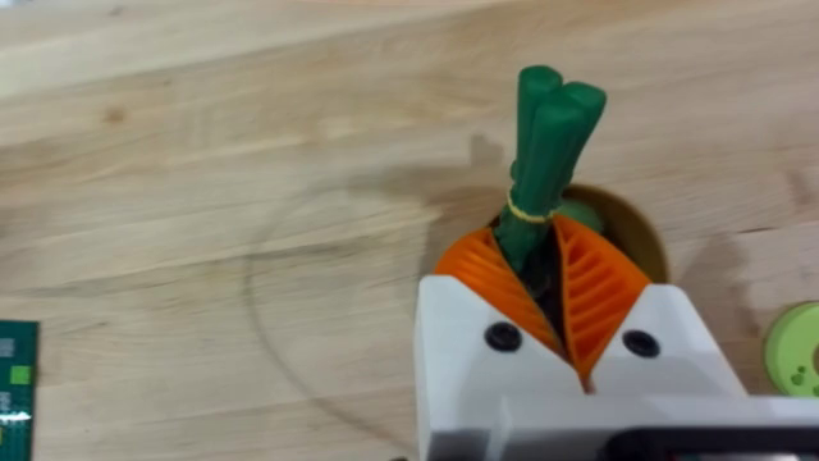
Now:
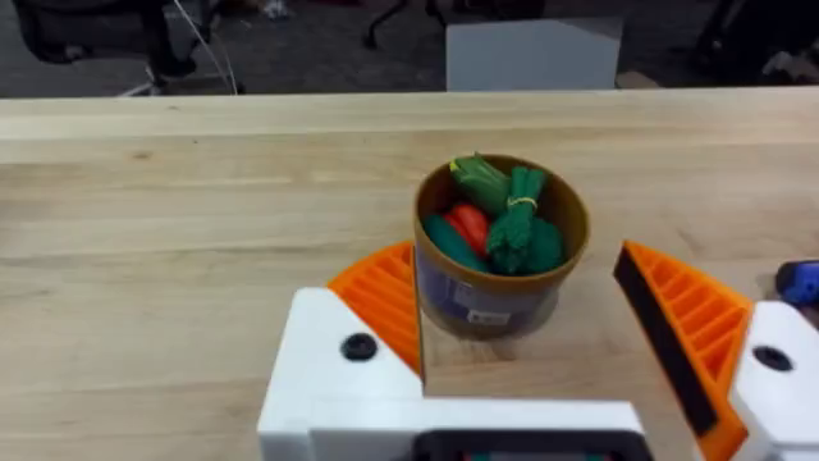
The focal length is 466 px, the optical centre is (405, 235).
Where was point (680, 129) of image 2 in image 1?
out of view
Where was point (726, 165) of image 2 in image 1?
out of view
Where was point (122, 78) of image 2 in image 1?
hidden
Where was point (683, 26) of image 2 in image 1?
out of view
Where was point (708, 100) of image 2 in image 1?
out of view
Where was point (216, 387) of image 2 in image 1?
out of view
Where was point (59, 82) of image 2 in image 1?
hidden
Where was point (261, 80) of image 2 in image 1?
hidden
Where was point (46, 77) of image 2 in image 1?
hidden
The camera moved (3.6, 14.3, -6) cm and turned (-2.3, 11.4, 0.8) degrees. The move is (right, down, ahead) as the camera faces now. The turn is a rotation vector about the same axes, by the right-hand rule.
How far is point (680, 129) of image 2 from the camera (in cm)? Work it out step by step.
Match in image 1: out of view, so can't triangulate
Depth by eye ≈ 50.3 cm
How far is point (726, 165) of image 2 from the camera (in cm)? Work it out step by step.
Match in image 1: out of view, so can't triangulate
Depth by eye ≈ 51.0 cm
